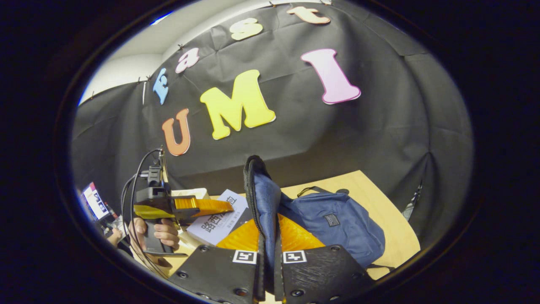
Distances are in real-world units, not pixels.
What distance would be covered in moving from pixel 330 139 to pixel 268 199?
47.1 centimetres

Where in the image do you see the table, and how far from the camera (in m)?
[379, 198], 0.339 m

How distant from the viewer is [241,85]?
54.8cm

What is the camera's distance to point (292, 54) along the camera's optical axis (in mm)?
446

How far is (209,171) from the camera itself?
71.1 cm

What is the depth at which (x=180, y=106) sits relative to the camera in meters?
0.667

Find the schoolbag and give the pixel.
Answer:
(337, 223)

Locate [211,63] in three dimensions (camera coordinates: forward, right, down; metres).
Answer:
(0.547, -0.338, -0.604)

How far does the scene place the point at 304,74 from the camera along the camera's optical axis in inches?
17.88

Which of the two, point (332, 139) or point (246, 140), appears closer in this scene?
point (332, 139)

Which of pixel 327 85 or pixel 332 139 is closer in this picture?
pixel 327 85

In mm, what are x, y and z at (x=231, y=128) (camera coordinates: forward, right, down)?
(624, -187, -148)

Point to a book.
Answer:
(217,220)

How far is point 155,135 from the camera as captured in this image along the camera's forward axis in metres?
0.781

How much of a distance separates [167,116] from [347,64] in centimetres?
112.1

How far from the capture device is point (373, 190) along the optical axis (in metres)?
0.393

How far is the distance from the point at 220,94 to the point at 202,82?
0.176m

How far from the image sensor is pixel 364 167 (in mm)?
530

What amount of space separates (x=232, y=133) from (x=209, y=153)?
193 millimetres
